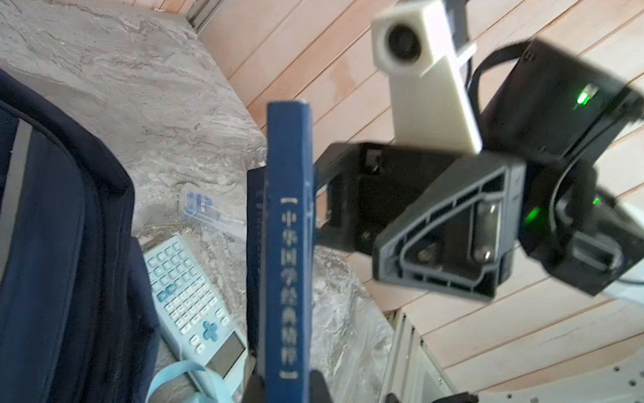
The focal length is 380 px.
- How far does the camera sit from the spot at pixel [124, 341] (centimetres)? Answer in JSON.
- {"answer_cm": 29.3}
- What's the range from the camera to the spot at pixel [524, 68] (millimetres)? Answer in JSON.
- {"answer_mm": 231}
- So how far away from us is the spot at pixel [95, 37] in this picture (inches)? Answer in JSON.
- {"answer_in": 19.4}
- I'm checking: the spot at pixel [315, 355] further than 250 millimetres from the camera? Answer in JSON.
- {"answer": true}
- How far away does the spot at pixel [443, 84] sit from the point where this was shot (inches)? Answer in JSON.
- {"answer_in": 7.7}
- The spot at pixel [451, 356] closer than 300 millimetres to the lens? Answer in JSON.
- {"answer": false}
